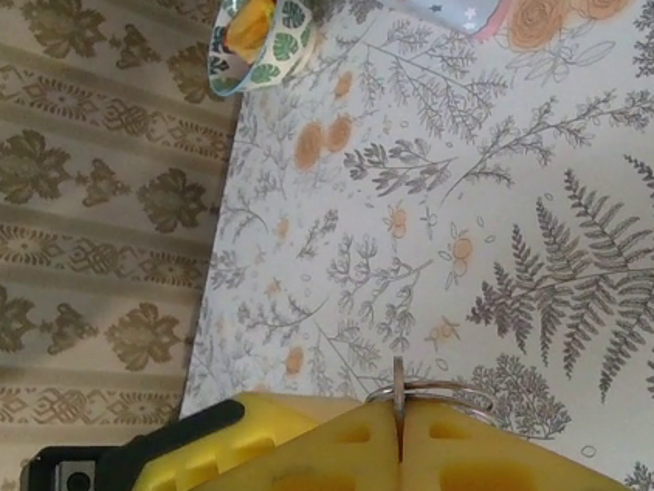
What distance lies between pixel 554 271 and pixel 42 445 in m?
0.52

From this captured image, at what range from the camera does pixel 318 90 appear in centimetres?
47.6

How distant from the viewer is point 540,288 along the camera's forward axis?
10.69 inches

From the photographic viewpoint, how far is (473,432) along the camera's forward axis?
0.261ft

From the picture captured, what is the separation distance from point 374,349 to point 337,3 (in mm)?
282

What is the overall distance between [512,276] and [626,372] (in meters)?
0.07

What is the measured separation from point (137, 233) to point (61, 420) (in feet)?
0.61

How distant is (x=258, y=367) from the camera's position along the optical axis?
474 mm

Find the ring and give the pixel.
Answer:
(437, 394)

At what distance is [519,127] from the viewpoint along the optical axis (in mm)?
297

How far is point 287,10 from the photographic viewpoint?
0.45 meters

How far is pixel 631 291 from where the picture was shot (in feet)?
0.77

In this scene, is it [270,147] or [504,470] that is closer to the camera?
[504,470]

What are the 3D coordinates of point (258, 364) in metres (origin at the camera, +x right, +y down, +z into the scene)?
(-0.051, 0.090, 0.475)

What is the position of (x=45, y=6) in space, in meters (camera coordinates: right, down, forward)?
(-0.263, -0.224, 0.580)

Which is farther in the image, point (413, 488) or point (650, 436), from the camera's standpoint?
point (650, 436)

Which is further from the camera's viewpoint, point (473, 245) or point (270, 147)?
point (270, 147)

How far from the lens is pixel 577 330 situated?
9.92 inches
